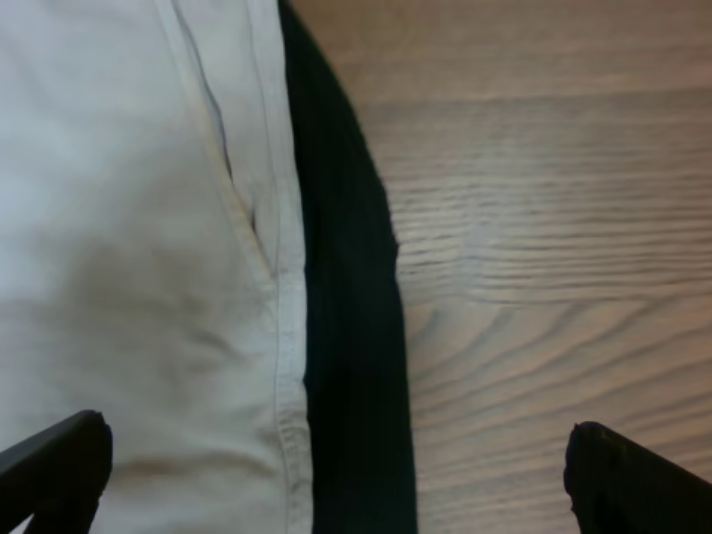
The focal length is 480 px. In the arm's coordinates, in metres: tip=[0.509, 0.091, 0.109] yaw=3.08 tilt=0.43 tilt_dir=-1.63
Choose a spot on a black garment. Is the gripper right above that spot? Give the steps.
Black garment: at (356, 376)
Spot straight below the gripper: (341, 342)
Gap right in the picture ≈ 0.007 m
Gap up in the picture ≈ -0.015 m
Picture right, in the arm's axes = (cos(yaw), sin(yaw)) = (cos(3.08), sin(3.08)) = (-0.998, 0.062)
Picture up, in the arm's axes = (-sin(yaw), cos(yaw)) = (-0.062, -0.998)
Move = gap right × picture right + gap up × picture up = 0.007 × (-0.998, 0.062) + (-0.015) × (-0.062, -0.998) = (-0.006, 0.015) m
Target = tip + move = (0.509, 0.091) + (-0.006, 0.015) = (0.503, 0.106) m
Length of the move = √((-0.006)² + 0.015²) = 0.016 m
Lined up (within 0.02 m)? 0.016 < 0.02, so yes
